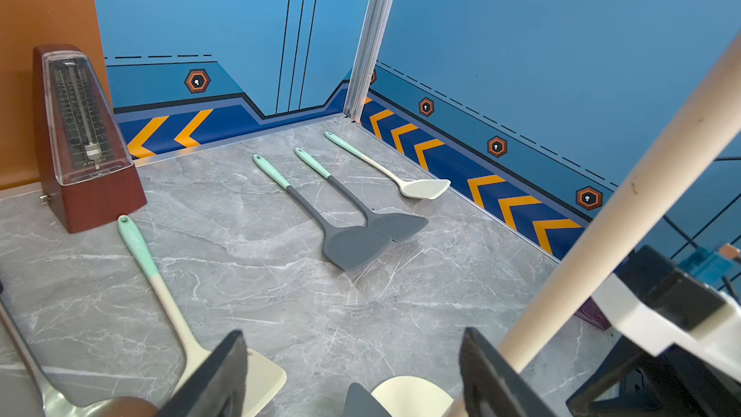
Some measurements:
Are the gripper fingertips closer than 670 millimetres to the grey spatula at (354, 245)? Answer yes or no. Yes
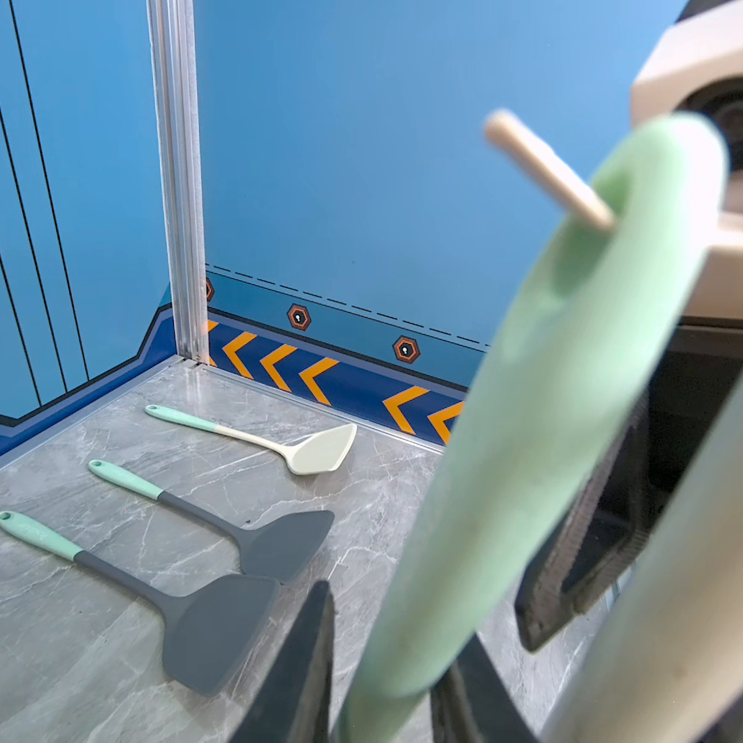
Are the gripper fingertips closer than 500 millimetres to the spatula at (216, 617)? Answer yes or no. Yes
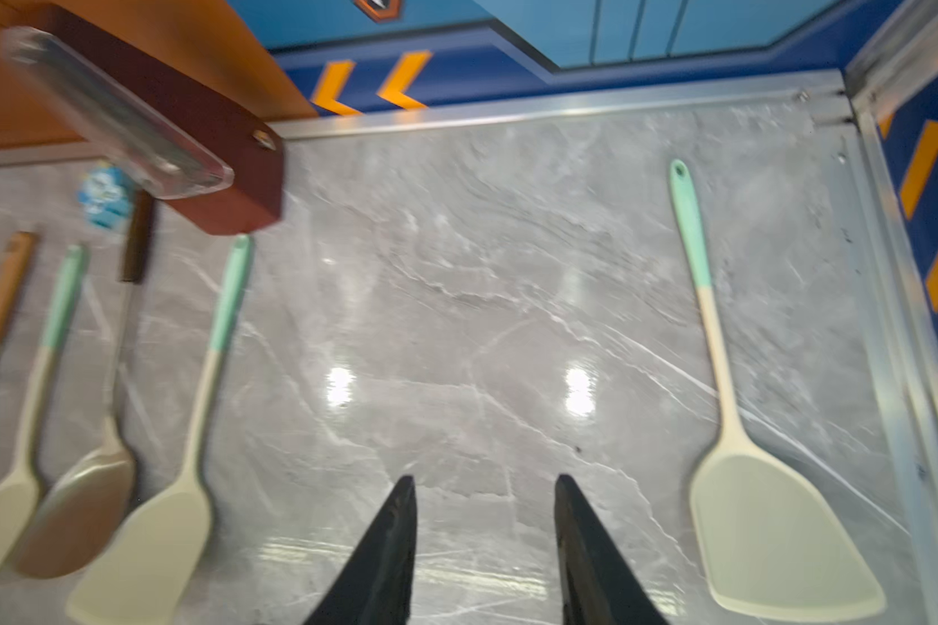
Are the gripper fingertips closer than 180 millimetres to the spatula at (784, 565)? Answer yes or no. No
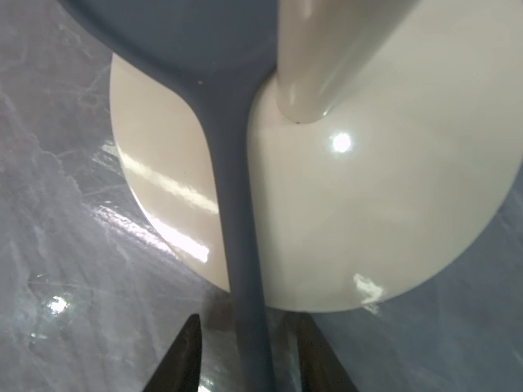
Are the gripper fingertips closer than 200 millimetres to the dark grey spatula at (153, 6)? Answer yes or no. Yes
